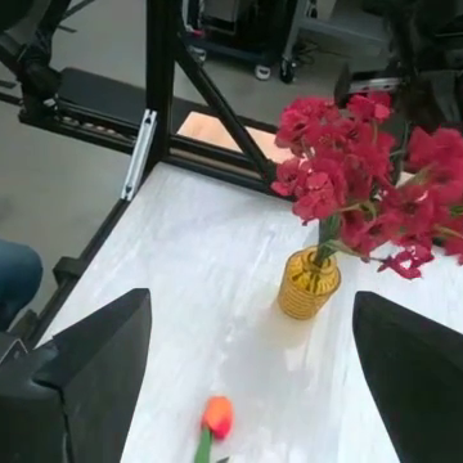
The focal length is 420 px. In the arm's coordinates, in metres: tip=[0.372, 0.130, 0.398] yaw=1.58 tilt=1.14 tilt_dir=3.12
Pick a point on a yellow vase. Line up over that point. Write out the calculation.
Yellow vase: at (309, 286)
Where the gripper would land: below the image
Error right in the image ≈ 0.127 m
Error up in the image ≈ 0.257 m
Image right, in the arm's axes = (cos(yaw), sin(yaw)) = (cos(1.58), sin(1.58)) = (-0.009, 1.000)
Image up, in the arm's axes = (-sin(yaw), cos(yaw)) = (-1.000, -0.009)
Move = error right × image right + error up × image up = 0.127 × (-0.009, 1.000) + 0.257 × (-1.000, -0.009) = (-0.258, 0.125) m
Target = tip + move = (0.372, 0.130) + (-0.258, 0.125) = (0.114, 0.255) m
Length of the move = √((-0.258)² + 0.125²) = 0.287 m
Lined up already (within 0.02 m)? 0.287 ≥ 0.02, so no
